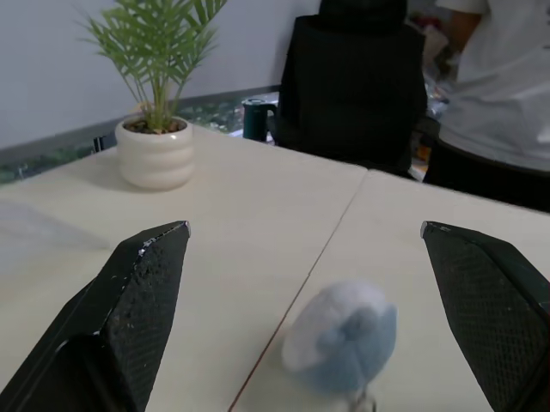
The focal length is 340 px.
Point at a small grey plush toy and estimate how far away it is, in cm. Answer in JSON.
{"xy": [339, 345], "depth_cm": 17.7}
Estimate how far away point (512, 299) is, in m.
0.06
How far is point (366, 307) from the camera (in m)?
0.18
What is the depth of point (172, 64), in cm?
38.2
